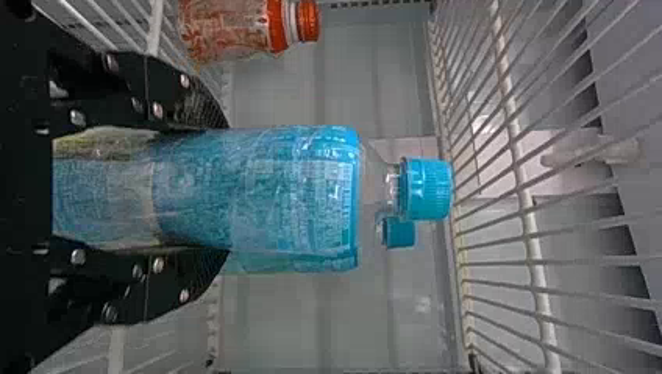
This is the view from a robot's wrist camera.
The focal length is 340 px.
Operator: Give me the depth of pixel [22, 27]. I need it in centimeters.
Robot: Around 8.1 cm.
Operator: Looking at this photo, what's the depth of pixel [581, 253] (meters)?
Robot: Around 0.400 m.
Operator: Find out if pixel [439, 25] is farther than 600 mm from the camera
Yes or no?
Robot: No.
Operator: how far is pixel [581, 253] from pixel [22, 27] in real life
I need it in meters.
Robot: Around 0.500 m.
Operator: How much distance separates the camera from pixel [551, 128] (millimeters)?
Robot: Around 434 mm.
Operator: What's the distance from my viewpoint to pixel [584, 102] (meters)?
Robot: Around 0.436 m.
